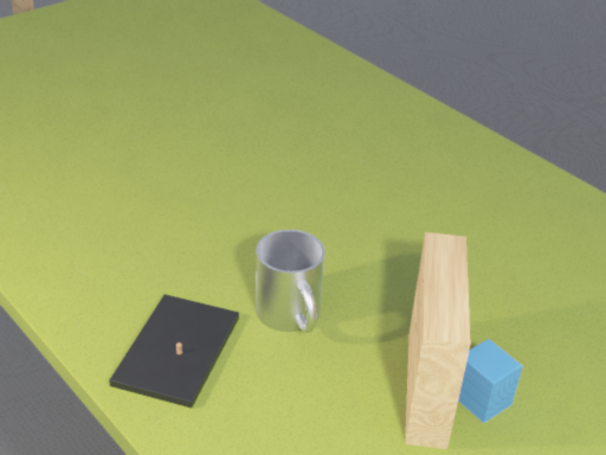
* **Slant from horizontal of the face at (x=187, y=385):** 0 deg
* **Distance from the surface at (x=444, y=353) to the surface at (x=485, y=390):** 4.1 inches
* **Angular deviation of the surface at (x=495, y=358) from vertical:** 90 deg
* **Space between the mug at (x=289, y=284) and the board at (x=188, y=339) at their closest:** 0.8 inches
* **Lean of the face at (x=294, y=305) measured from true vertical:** 0 deg
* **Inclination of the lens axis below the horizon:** 38 deg
